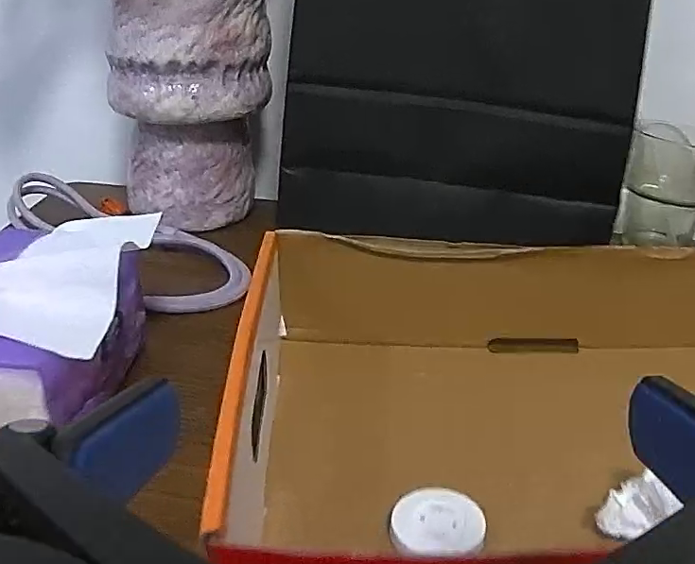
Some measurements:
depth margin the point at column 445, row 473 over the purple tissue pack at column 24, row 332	2 in.
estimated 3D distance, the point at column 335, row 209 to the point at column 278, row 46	6 in.
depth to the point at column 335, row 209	21 in.
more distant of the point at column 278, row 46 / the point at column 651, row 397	The point at column 278, row 46.
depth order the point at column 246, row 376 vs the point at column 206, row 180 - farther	The point at column 206, row 180.
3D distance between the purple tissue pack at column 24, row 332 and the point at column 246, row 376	4 in.
